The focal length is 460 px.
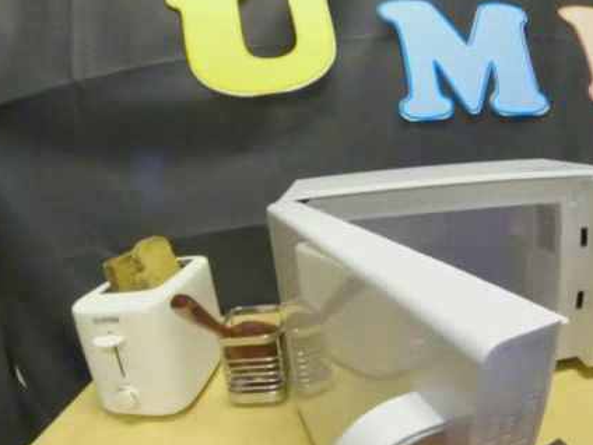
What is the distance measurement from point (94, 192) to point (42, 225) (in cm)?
13.9

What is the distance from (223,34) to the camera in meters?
0.84

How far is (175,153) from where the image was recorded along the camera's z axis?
83.3cm

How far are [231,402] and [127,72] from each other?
72.9cm

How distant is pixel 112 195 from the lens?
0.82 metres

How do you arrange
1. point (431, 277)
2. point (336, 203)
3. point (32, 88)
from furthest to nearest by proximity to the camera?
point (32, 88) → point (336, 203) → point (431, 277)

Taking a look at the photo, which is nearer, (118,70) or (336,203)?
(336,203)

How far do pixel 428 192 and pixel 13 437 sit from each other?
91.3 cm

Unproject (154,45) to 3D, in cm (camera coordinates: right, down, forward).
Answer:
(-27.9, -42.5, 82.8)

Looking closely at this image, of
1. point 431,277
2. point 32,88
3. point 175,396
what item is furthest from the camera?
point 32,88

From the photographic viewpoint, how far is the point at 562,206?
0.44 m

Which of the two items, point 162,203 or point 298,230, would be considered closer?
point 298,230

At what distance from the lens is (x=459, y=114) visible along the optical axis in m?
0.88

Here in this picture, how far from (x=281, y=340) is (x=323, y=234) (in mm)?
317

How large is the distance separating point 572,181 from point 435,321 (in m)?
0.42

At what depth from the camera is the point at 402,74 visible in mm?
868

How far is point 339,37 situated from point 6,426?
1139 mm

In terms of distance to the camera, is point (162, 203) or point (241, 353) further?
point (162, 203)

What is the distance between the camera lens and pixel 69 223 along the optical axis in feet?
2.65

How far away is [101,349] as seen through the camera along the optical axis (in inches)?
18.63

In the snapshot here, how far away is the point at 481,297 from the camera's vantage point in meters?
0.13

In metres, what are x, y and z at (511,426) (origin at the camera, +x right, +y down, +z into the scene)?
(0.066, 0.065, 0.109)

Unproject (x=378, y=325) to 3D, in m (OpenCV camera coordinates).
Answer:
(0.033, 0.045, 0.170)
